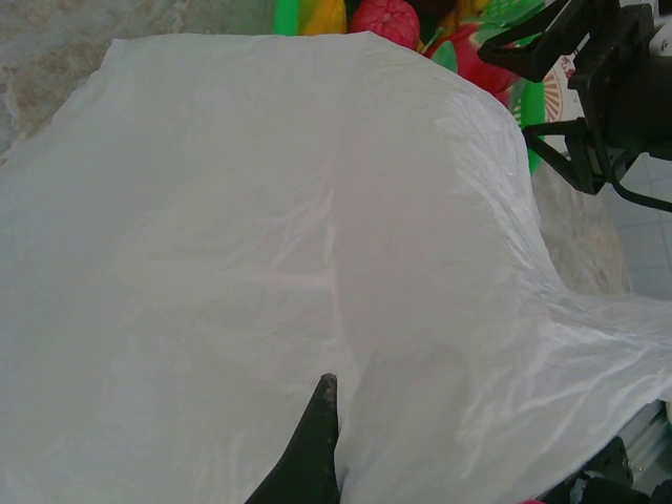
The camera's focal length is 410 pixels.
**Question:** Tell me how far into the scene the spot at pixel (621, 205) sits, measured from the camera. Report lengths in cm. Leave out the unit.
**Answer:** 65.5

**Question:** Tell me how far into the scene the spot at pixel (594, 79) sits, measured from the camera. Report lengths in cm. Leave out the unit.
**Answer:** 24.1

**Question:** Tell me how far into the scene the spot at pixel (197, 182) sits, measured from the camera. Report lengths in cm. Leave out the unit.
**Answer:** 29.6

